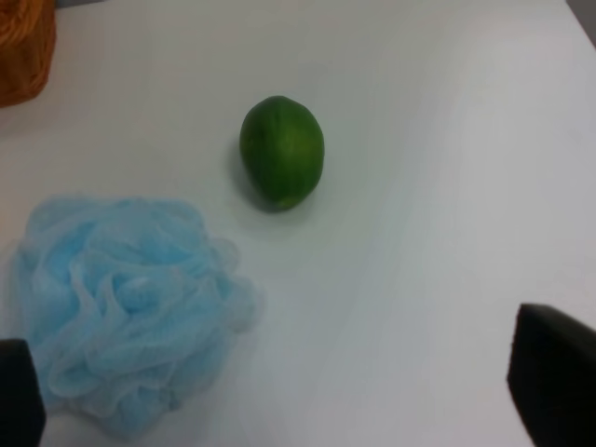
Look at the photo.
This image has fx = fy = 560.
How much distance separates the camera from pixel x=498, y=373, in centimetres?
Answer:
30.4 cm
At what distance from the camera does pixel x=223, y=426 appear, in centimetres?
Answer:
27.6 cm
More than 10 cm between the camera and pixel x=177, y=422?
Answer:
Yes
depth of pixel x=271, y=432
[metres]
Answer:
0.275 m
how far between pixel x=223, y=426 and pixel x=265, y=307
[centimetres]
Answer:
6.6 cm
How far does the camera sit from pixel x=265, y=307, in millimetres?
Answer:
312 mm
